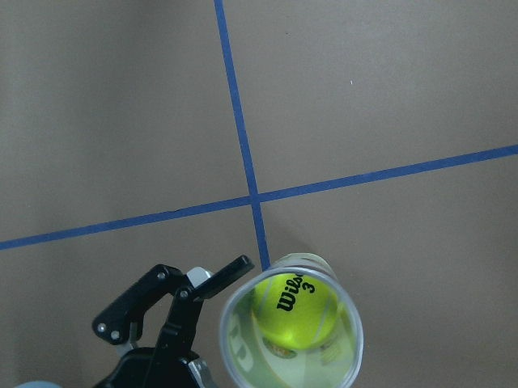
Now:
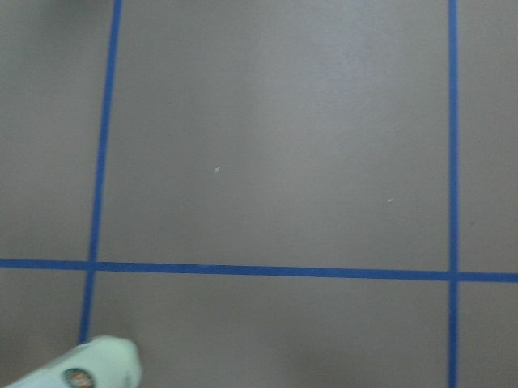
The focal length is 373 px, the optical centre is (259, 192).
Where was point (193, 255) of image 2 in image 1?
[350, 166]
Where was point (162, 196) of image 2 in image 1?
[305, 119]
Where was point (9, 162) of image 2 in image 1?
[153, 124]
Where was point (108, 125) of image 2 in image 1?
[236, 67]
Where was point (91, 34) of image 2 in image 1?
out of view
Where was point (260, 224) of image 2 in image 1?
[410, 121]
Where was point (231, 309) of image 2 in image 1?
[403, 209]
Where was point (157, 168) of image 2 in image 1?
[293, 94]
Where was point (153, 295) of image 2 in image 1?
[320, 213]
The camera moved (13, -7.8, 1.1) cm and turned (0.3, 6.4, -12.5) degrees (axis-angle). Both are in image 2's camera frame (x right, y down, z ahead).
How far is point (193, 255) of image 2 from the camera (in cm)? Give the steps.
In image 1: (350, 166)
Lens distortion: small
Corrected for the turn = (350, 166) rotated by (-0.3, -6.4, 12.5) degrees = (310, 184)
Parallax in x = 310 - 193 = 117 px
Pixels from centre = 310 - 259 = 51 px
Depth = (focal length * move right - pixels from centre * move ahead) / parallax = (373 * 13 - 51 * 1.1) / 117 = (4849 - 56.1) / 117 = 4792.9 / 117 = 41.0 cm
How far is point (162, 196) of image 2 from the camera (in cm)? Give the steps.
In image 1: (305, 119)
Lens distortion: small
Corrected for the turn = (305, 119) rotated by (-0.3, -6.4, 12.5) degrees = (278, 129)
Parallax in x = 278 - 162 = 116 px
Pixels from centre = 278 - 259 = 19 px
Depth = (focal length * move right - pixels from centre * move ahead) / parallax = (373 * 13 - 19 * 1.1) / 116 = (4849 - 20.9) / 116 = 4828.1 / 116 = 41.6 cm
